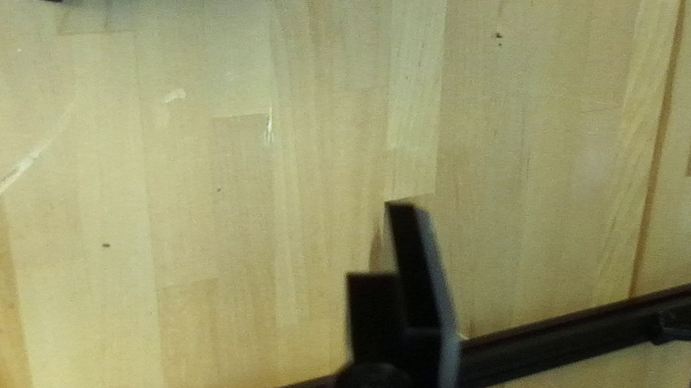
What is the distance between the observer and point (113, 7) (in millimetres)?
314

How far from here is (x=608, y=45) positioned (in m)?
0.43

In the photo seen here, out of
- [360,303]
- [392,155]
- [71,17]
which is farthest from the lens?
[392,155]

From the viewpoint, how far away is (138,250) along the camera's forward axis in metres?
0.35

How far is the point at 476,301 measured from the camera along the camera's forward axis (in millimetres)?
447

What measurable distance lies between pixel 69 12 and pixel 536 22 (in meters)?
0.22

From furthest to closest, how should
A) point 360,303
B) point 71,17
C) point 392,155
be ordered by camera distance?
1. point 392,155
2. point 71,17
3. point 360,303

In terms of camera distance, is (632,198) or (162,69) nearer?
(162,69)

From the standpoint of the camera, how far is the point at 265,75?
0.35m

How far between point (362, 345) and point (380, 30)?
0.828 ft

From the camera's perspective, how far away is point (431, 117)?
394 mm

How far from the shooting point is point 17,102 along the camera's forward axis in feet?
1.01

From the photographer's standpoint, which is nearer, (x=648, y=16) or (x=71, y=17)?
(x=71, y=17)

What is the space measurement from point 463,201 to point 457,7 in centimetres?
9.7

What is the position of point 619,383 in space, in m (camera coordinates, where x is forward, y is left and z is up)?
(0.519, -0.172, -0.120)

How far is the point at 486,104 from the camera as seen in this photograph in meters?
0.41

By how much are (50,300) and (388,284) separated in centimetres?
23.3

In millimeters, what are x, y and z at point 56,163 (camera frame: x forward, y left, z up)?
(323, 114, 12)

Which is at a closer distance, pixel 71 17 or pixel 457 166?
pixel 71 17

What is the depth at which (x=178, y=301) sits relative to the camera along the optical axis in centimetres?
36.7

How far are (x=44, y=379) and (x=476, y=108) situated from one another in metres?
0.23

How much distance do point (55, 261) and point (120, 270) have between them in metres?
0.03

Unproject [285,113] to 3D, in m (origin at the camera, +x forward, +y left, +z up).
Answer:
(0.360, 0.026, 0.035)
